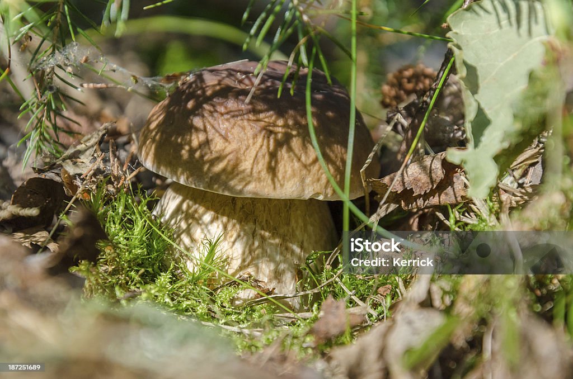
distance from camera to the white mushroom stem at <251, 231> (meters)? 0.264 meters.
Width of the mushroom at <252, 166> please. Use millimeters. I'd say 99 millimeters.
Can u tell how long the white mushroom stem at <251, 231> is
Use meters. Around 0.075 meters long.
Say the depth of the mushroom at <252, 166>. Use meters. Looks like 0.235 meters.
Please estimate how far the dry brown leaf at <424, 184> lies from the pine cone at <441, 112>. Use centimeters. It's about 5.7 centimeters.
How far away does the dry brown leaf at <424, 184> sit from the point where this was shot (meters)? Its depth is about 0.254 meters.
